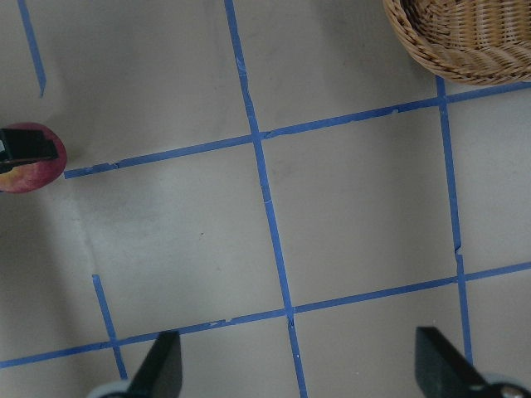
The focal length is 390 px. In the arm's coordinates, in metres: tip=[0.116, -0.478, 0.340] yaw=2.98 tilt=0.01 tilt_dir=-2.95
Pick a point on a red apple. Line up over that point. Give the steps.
Red apple: pixel (26, 177)
Going straight down, the gripper lands at: (275, 214)
Gap right in the picture ≈ -0.271 m
Gap up in the picture ≈ 0.060 m
Picture right, in the arm's axes = (cos(yaw), sin(yaw)) = (cos(2.98), sin(2.98)) = (-0.987, 0.161)
Picture up, in the arm's axes = (-sin(yaw), cos(yaw)) = (-0.161, -0.987)
Move = gap right · picture right + gap up · picture up = -0.271 · (-0.987, 0.161) + 0.060 · (-0.161, -0.987) = (0.258, -0.103) m
Target = tip + move = (0.116, -0.478) + (0.258, -0.103) = (0.374, -0.581) m
Distance to move = √(0.258² + (-0.103)²) = 0.278 m
Lined up to begin with (within 0.02 m)? 0.278 ≥ 0.02, so no
